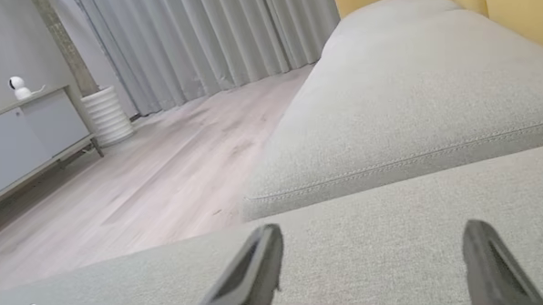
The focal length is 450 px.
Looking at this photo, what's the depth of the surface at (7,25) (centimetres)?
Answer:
331.6
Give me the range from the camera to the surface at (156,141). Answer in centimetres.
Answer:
312.0
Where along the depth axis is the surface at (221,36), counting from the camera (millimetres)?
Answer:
3989
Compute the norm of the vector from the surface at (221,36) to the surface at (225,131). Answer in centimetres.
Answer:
156.3
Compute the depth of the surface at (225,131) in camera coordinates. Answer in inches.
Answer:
105.3
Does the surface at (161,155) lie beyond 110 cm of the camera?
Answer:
yes
